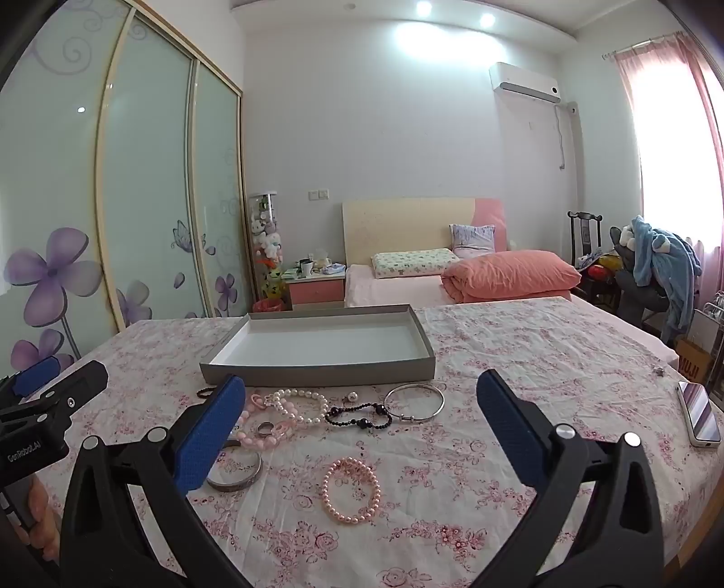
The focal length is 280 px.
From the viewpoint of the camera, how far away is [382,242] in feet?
7.606

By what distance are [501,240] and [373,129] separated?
1.503 m

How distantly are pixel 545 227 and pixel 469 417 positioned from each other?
289.3 centimetres

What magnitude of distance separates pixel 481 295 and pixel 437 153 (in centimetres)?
158.1

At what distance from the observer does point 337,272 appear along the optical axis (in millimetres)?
2189

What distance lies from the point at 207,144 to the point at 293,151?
81.0 cm

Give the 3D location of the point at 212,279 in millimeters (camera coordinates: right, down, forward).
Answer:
(-1005, -98, 1693)

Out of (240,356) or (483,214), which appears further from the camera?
(483,214)

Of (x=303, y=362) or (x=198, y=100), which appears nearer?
(x=303, y=362)

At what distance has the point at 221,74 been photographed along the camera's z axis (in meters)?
1.483

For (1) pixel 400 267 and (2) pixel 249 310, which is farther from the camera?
(2) pixel 249 310

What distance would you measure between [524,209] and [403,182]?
4.095 ft

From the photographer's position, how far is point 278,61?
1.870 m

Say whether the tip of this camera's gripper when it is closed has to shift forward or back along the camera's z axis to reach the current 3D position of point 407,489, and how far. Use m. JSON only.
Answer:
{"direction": "forward", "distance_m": 0.059}

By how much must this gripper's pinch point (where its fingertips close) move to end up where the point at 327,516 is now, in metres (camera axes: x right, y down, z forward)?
(-0.028, 0.138, 0.036)

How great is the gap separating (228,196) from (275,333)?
6.255 feet

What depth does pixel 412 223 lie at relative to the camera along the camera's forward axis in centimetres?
228.5

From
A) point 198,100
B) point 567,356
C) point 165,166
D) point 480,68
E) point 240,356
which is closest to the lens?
point 567,356

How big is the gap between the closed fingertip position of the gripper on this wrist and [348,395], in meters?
0.201

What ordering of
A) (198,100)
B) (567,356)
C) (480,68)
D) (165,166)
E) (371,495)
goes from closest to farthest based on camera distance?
(371,495) → (567,356) → (165,166) → (198,100) → (480,68)

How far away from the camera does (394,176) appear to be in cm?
224.3

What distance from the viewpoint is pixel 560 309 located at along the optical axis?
508mm

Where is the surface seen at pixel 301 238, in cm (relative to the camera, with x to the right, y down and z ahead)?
(-52.9, -48.3, 237.5)

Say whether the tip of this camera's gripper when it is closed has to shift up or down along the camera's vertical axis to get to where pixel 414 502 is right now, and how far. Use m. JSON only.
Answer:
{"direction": "down", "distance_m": 0.130}

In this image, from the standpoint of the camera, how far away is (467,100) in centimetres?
202.3

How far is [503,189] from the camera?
2274 millimetres

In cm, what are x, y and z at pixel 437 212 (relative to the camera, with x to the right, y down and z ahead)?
(65.1, -69.8, 226.4)
